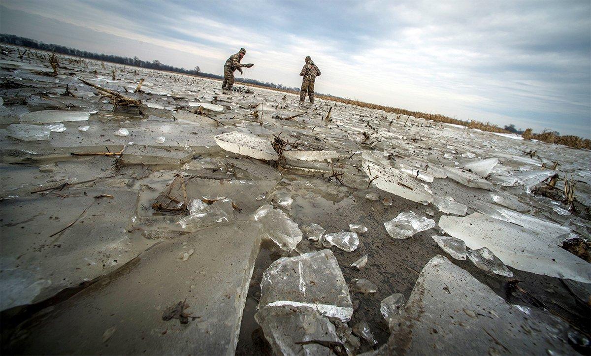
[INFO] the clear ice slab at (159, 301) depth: 45.2 centimeters
